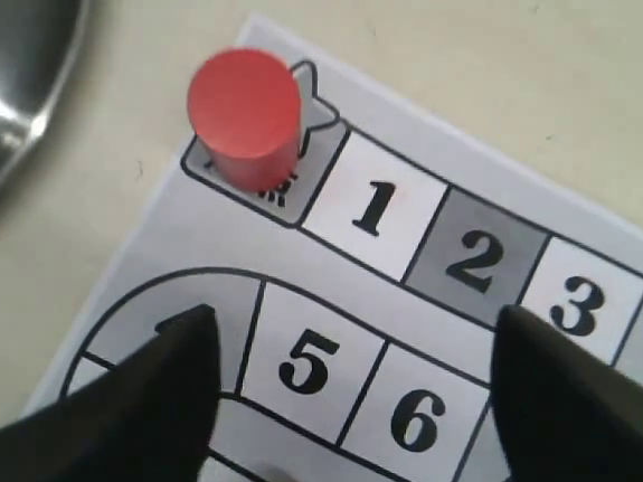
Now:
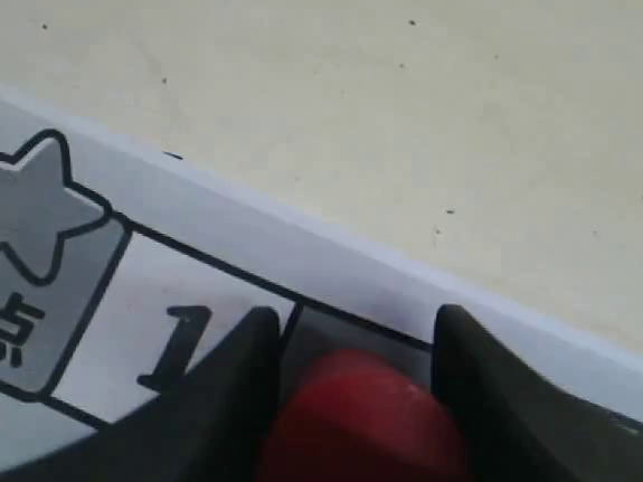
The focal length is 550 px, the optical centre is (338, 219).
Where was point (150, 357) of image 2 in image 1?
[359, 210]
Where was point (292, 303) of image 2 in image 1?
[445, 186]
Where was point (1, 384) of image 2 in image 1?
[272, 216]
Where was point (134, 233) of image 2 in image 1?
[352, 132]
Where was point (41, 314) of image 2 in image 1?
[295, 177]
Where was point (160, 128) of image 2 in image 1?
[369, 68]
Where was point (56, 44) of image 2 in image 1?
[307, 6]
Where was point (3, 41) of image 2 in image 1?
[274, 1]
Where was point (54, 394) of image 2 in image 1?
[303, 225]
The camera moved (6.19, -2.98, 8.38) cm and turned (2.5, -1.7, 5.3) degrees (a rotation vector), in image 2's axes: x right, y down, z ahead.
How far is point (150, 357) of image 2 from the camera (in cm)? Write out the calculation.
Same point in image 1: (359, 210)
Lens distortion: small
Corrected for the turn = (359, 210) rotated by (-2.5, 1.7, -5.3) degrees = (376, 231)
Disparity in x = 376 - 150 = 226 px
Pixels from centre = 376 - 338 = 38 px
Depth = (focal length * move right - pixels from centre * move ahead) / disparity = (550 * 6.19 - 38 * 8.38) / 226 = (3404.5 - 318.44) / 226 = 3086.06 / 226 = 13.7 cm
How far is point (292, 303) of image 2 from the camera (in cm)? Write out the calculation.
Same point in image 1: (445, 186)
Lens distortion: small
Corrected for the turn = (445, 186) rotated by (-2.5, 1.7, -5.3) degrees = (459, 199)
Disparity in x = 459 - 292 = 167 px
Pixels from centre = 459 - 338 = 121 px
Depth = (focal length * move right - pixels from centre * move ahead) / disparity = (550 * 6.19 - 121 * 8.38) / 167 = (3404.5 - 1013.98) / 167 = 2390.52 / 167 = 14.3 cm
